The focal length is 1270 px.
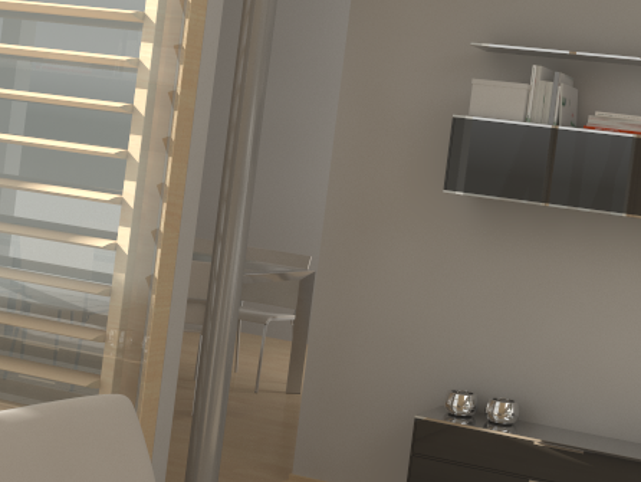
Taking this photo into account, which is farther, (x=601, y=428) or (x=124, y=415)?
(x=601, y=428)

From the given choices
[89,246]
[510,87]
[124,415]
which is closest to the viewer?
[124,415]

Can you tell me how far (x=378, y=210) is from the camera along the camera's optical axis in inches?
215

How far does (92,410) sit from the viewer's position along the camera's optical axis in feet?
9.21

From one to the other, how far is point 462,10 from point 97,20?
1.88 meters

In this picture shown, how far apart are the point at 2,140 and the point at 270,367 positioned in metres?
5.15

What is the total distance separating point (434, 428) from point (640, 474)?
832mm

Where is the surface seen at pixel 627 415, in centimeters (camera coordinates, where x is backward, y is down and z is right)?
(-499, 69, 122)

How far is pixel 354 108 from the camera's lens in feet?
18.1

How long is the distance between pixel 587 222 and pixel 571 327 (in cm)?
43

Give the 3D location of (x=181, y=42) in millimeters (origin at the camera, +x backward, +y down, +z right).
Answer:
(-4336, -663, -458)

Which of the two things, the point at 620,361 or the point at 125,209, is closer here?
the point at 125,209

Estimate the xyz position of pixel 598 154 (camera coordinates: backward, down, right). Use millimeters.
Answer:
(-4733, -326, 1049)

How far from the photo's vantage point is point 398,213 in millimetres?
5423

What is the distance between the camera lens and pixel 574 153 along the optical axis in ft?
15.7

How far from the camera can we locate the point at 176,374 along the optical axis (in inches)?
181

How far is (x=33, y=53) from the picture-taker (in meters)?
3.69

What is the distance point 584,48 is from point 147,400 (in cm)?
219

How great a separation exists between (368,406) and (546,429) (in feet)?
2.70

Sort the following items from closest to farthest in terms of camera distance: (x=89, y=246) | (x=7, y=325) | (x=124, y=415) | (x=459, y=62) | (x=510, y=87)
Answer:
(x=124, y=415)
(x=7, y=325)
(x=89, y=246)
(x=510, y=87)
(x=459, y=62)

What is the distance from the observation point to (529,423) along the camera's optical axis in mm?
5132

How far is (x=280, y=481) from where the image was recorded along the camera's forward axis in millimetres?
5678

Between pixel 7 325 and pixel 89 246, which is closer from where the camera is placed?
pixel 7 325
